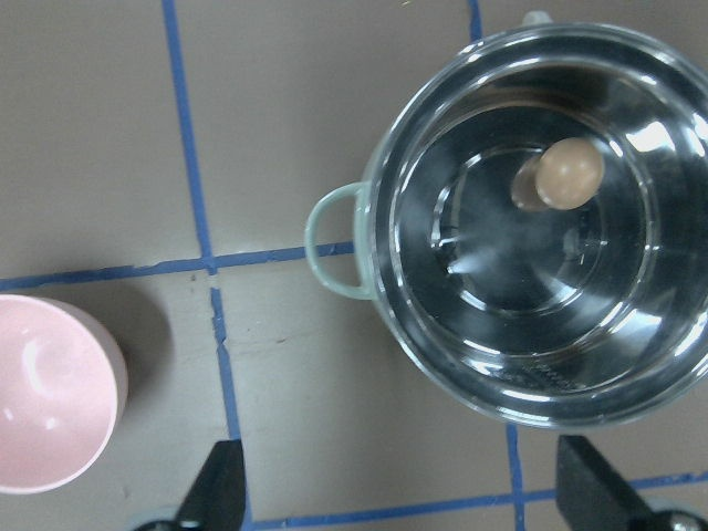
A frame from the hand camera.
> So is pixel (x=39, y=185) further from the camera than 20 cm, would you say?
yes
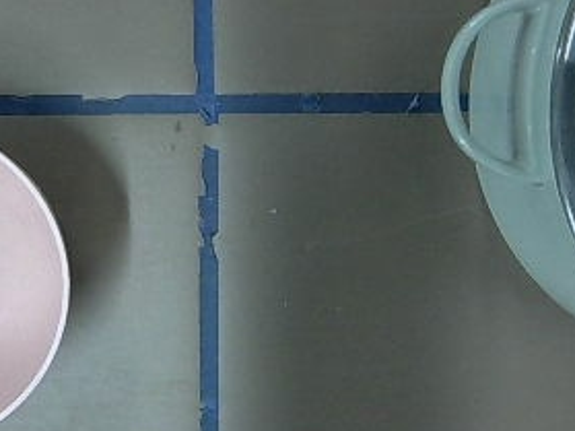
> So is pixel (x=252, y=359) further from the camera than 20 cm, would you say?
yes
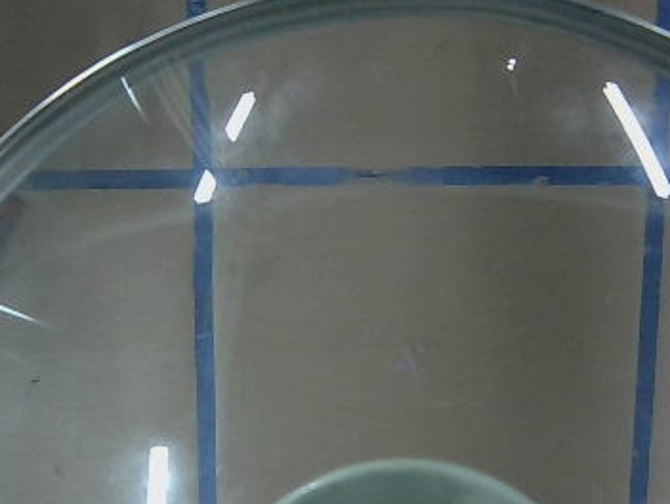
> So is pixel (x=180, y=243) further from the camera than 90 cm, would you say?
no
